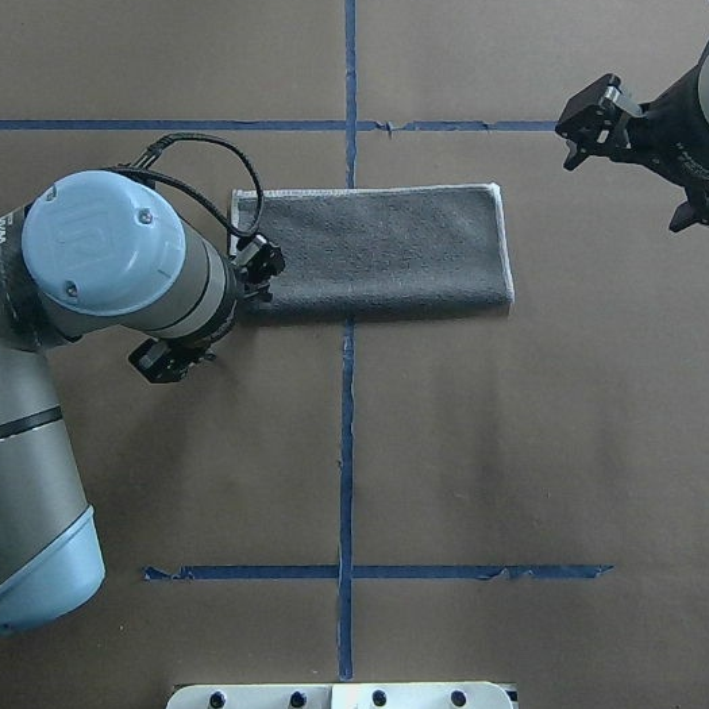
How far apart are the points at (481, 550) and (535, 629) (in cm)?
7.1
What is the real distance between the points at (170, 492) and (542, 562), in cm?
30.8
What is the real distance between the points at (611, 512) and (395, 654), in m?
0.207
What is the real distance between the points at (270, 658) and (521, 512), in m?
0.229
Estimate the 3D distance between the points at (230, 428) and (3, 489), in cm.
29.5
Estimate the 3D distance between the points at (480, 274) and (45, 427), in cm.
41.3
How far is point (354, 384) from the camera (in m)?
0.812
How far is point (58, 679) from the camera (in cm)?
72.9
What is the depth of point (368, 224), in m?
0.851
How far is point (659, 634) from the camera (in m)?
0.741
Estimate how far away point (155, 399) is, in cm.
80.3
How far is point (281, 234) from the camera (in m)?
0.846
